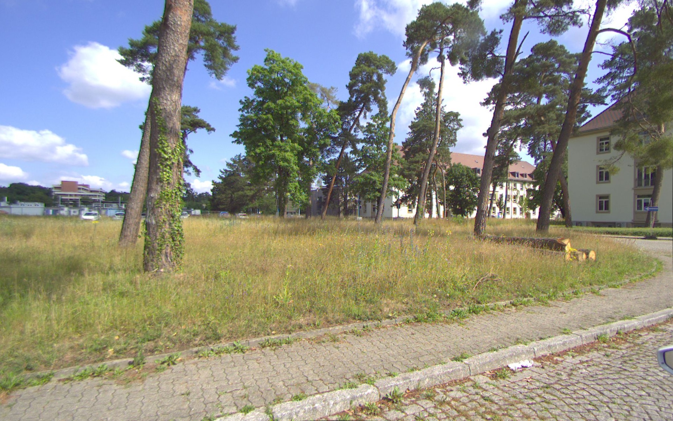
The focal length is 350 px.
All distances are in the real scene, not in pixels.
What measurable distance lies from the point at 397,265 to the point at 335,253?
2006mm

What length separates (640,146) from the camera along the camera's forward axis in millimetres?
17260

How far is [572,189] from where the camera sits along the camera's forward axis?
45533 millimetres

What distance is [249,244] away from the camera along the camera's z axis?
33.0 ft

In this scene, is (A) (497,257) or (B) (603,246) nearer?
(A) (497,257)

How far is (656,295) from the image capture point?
248 inches

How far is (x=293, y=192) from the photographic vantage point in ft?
122

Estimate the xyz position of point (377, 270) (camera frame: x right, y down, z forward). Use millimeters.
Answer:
(769, 1095, 6883)

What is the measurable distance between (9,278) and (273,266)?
4.32m

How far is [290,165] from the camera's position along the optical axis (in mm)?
36026

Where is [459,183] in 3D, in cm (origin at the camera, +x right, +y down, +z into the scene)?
(2534, -596, 7241)

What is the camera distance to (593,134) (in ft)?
142

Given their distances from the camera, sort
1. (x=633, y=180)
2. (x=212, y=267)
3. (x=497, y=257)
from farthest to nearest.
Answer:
(x=633, y=180) → (x=497, y=257) → (x=212, y=267)

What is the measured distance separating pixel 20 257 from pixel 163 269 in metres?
4.17

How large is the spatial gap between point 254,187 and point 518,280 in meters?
63.0

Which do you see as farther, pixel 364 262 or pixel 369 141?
pixel 369 141

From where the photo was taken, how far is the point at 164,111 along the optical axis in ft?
18.7

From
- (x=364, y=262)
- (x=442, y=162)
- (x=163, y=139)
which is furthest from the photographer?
(x=442, y=162)

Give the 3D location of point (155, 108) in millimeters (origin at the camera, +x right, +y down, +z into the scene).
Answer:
(-2987, -1630, 5619)

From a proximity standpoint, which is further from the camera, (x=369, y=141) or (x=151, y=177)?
(x=369, y=141)

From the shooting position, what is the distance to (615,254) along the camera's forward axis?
33.8 ft

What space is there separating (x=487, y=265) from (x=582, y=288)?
1811 mm

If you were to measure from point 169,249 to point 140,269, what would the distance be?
20.8 inches
